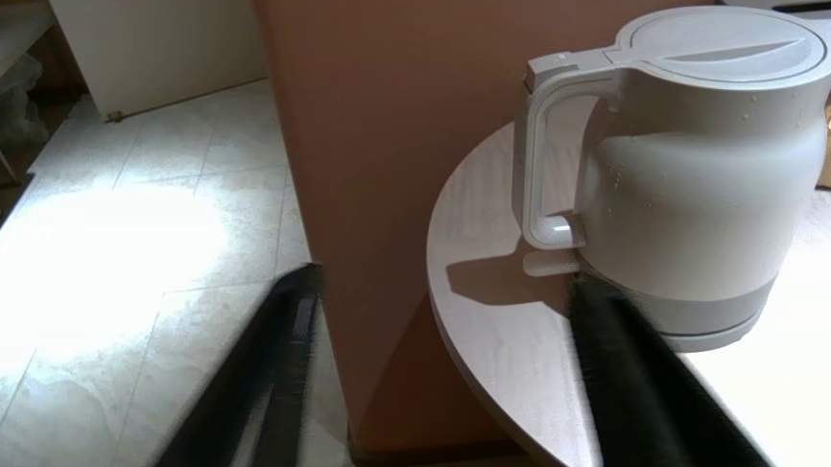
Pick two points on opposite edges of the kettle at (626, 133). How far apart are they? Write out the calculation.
Actual size ~ 17.4 cm
Opposite edges: (527, 96), (808, 201)
Apparent size = sqrt((808 - 527)**2 + (201 - 96)**2) = 300 px
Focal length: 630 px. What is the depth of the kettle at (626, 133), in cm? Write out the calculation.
Depth = focal length * actual size / apparent size = 630 * 17.4 / 300 = 36.5 cm
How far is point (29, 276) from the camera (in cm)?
170.5
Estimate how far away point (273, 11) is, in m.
0.642
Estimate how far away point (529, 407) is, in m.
0.399
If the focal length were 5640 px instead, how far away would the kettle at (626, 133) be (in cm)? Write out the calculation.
Depth = focal length * actual size / apparent size = 5640 * 17.4 / 300 = 327.1 cm
